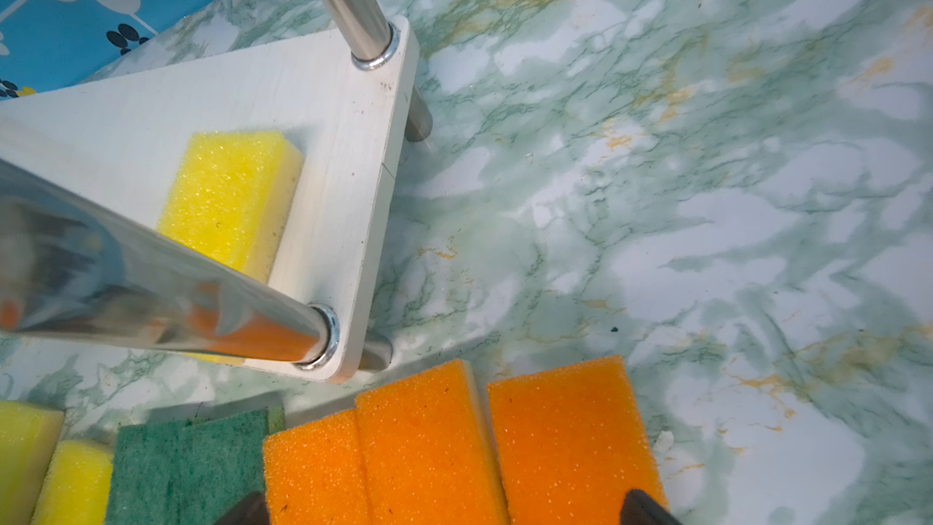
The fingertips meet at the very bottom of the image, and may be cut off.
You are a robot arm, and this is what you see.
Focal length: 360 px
Laterally, the orange sponge at <574, 452> lies away from the gripper tips by 0.062 meters right.
The remaining forward travel before the fingers are even with the green sponge at <186, 468> is 0.109 meters.
The photo places the orange sponge at <574, 452> at a depth of 0.168 meters.
